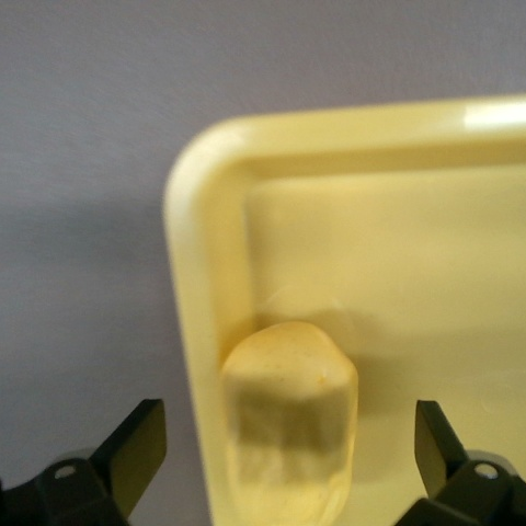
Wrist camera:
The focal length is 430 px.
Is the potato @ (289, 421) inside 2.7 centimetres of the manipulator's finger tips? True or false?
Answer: true
